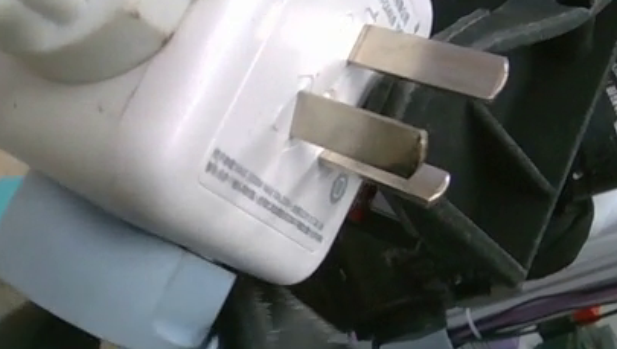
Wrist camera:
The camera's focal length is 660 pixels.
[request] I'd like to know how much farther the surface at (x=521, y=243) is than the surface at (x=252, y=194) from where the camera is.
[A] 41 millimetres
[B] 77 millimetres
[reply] B
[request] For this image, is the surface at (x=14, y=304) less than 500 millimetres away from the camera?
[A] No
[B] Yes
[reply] B
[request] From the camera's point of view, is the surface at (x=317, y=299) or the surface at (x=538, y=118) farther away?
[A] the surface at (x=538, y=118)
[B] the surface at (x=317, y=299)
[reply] B
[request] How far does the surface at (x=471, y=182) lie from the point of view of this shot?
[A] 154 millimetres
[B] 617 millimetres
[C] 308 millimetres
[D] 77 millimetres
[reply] A
